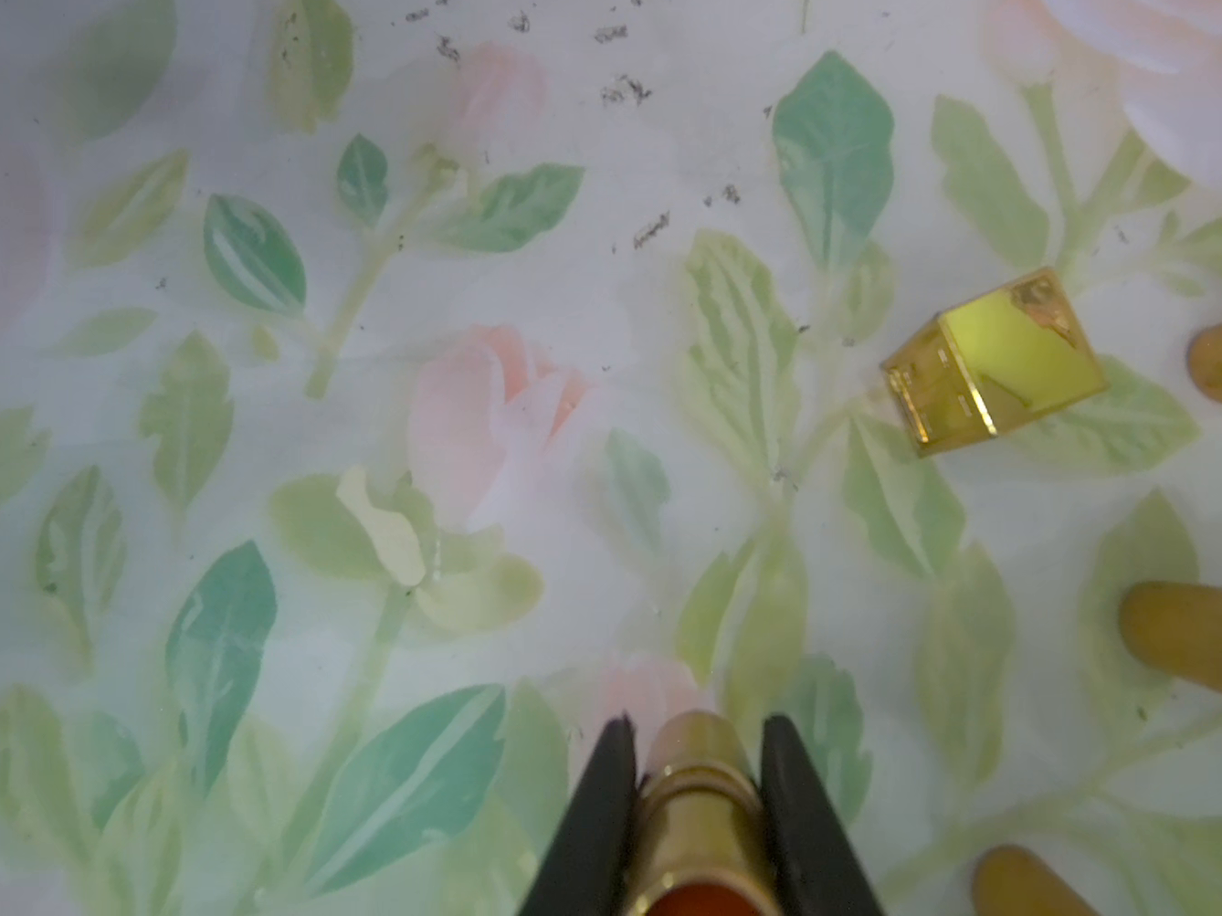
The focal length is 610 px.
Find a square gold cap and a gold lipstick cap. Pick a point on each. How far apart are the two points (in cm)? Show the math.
Square gold cap: at (1000, 362), depth ~ 10.6 cm
Gold lipstick cap: at (696, 868), depth ~ 6.3 cm
Difference in the image plane ~ 7.3 cm
Depth difference = 10.6 - 6.3 = 4.3 cm
Straight-line distance = sqrt(difference in the image plane**2 + depth difference**2) = sqrt(7.3**2 + 4.3**2) = 8.5 cm
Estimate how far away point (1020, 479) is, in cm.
14.0
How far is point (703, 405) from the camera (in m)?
0.144
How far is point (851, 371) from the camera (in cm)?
14.4
